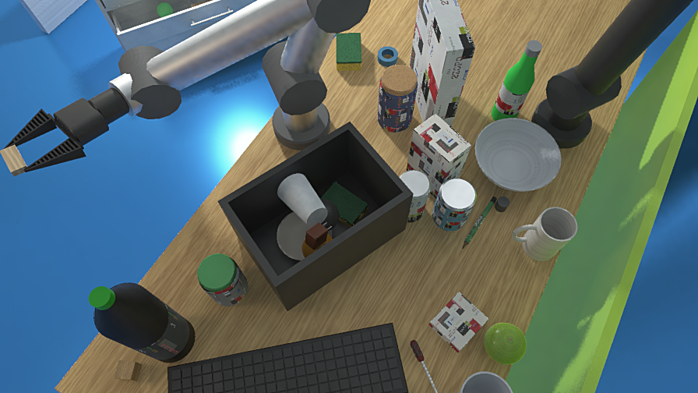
<question>Looking at this photo, what's the depth of the spot at column 290, row 330?
A) 45.3 centimeters
B) 9.8 centimeters
C) 97.5 centimeters
D) 21.1 centimeters</question>
<answer>C</answer>
<question>Along the viewing direction, how far away is the bottle located at column 517, row 84?
A) 65.3 centimeters
B) 106.0 centimeters
C) 172.2 centimeters</question>
<answer>B</answer>
<question>Please tell me the depth of the box located at column 437, row 152 as seen from the camera.
A) 96.7 centimeters
B) 188.4 centimeters
C) 25.5 centimeters
D) 49.7 centimeters</question>
<answer>A</answer>
<question>What distance separates the block located at column 13, row 160 from the camera?
A) 243.4 centimeters
B) 148.3 centimeters
C) 90.3 centimeters</question>
<answer>C</answer>
<question>Need depth of the spot at column 685, row 104 from the camera.
A) 37.9 centimeters
B) 180.4 centimeters
C) 107.3 centimeters
D) 63.8 centimeters</question>
<answer>C</answer>
<question>Say the depth of the spot at column 368, row 230.
A) 415.4 centimeters
B) 91.8 centimeters
C) 195.3 centimeters</question>
<answer>B</answer>
<question>Less than 74 centimeters between the lens and the spot at column 318, row 193?
A) Yes
B) No</question>
<answer>B</answer>
<question>Estimate the true distance between the bottle located at column 517, row 84 and the block located at column 13, row 160.
A) 62.6 centimeters
B) 99.6 centimeters</question>
<answer>B</answer>
